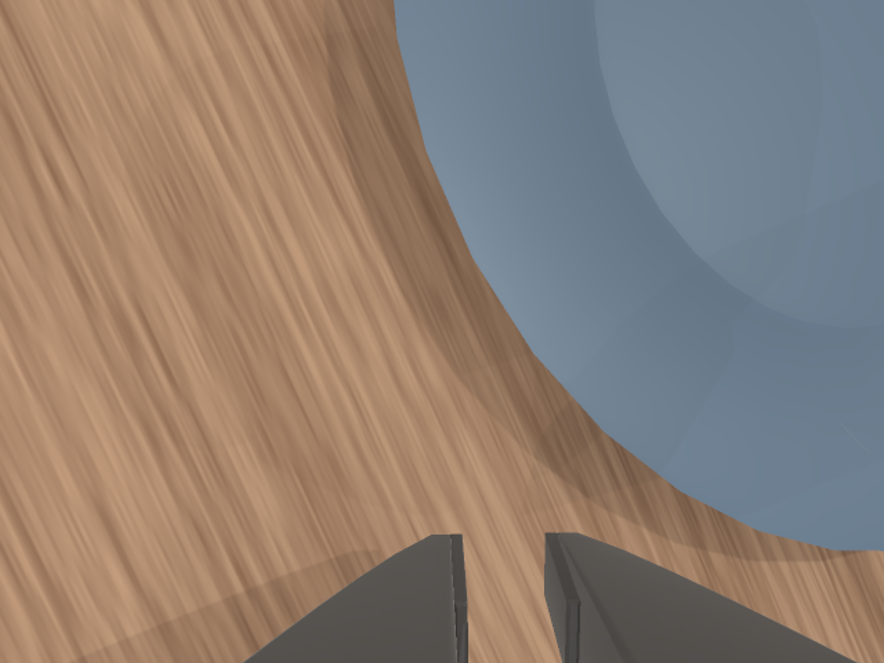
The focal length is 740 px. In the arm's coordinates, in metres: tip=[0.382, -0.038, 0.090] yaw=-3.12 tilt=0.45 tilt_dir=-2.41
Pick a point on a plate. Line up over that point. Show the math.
Plate: at (683, 229)
Going straight down, the gripper lands at: (461, 543)
Error right in the image ≈ 0.049 m
Error up in the image ≈ 0.061 m
Image right, in the arm's axes = (cos(yaw), sin(yaw)) = (cos(-3.12), sin(-3.12)) = (-1.000, -0.022)
Image up, in the arm's axes = (-sin(yaw), cos(yaw)) = (0.022, -1.000)
Move = error right * image right + error up * image up = 0.049 * (-1.000, -0.022) + 0.061 * (0.022, -1.000) = (-0.048, -0.062) m
New position = tip + move = (0.382, -0.038) + (-0.048, -0.062) = (0.334, -0.100) m
Length of the move = sqrt((-0.048)^2 + (-0.062)^2) = 0.078 m
Already lined up (within 0.02 m)? 0.078 >= 0.02, so no
